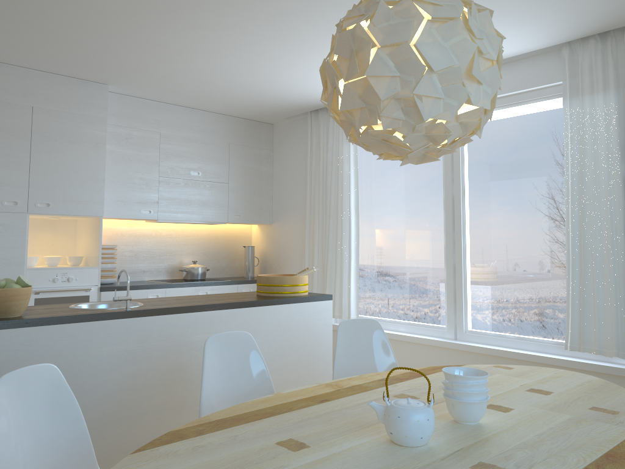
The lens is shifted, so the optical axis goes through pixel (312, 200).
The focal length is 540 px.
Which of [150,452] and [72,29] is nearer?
[150,452]

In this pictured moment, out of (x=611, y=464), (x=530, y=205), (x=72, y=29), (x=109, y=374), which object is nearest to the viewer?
(x=611, y=464)

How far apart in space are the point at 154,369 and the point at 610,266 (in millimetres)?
2824

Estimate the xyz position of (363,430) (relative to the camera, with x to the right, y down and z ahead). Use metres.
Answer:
(0.16, 0.71, 1.67)

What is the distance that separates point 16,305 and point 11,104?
2.23 m

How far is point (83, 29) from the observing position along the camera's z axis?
3.52 meters

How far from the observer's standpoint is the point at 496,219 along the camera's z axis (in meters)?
4.22

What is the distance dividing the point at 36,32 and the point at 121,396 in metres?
2.42

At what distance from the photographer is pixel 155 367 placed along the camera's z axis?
2969 mm

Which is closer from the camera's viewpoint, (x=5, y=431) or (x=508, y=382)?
(x=5, y=431)

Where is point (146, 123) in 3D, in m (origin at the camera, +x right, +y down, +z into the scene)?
(-1.58, -0.73, 5.17)

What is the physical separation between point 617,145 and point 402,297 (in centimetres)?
218

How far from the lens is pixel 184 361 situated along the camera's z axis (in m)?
3.09

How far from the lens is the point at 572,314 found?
3.57 metres

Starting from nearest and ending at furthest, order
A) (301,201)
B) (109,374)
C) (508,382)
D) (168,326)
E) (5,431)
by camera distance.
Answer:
(5,431) < (508,382) < (109,374) < (168,326) < (301,201)

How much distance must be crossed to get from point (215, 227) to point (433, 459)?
15.9 feet

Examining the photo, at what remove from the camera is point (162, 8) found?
3.21 meters

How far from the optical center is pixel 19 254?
13.7ft

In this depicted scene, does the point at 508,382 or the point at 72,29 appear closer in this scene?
the point at 508,382

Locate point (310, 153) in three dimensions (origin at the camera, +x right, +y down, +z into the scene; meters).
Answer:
(-0.02, -0.49, 5.64)

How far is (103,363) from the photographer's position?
9.11 ft

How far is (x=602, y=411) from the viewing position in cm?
188

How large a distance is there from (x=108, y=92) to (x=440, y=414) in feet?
13.9
